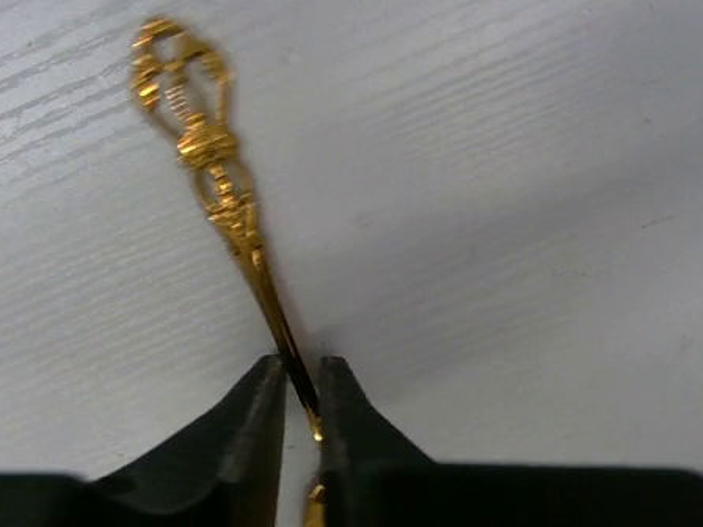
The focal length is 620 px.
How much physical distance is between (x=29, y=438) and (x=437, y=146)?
11.9cm

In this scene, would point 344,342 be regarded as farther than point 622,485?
Yes

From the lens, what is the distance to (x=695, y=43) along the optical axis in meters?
0.135

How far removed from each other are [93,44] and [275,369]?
0.077 m

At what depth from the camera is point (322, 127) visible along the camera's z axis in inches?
5.20

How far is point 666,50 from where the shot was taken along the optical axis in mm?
135

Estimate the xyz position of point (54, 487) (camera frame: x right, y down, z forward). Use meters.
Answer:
(-0.018, 0.013, 0.035)

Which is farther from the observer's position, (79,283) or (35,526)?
(79,283)

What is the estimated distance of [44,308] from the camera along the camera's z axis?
13.6 cm

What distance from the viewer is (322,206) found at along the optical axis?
13.6 cm

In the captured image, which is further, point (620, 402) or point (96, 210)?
point (620, 402)

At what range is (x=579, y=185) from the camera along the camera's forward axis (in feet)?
0.461

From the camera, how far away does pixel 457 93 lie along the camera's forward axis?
13.3cm

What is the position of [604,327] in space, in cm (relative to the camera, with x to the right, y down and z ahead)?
(6.1, 1.5, 15.0)

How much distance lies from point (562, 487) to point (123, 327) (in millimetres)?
123

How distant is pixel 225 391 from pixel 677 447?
0.117 meters

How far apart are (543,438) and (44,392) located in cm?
12.4

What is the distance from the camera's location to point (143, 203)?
0.434 feet

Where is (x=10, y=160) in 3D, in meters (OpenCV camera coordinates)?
(-0.072, -0.022, 0.127)

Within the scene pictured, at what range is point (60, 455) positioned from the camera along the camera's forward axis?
0.145 metres

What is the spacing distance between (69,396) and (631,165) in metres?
0.140

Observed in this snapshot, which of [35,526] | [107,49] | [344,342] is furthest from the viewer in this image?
[344,342]

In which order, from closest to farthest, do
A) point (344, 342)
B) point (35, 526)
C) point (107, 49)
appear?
1. point (35, 526)
2. point (107, 49)
3. point (344, 342)
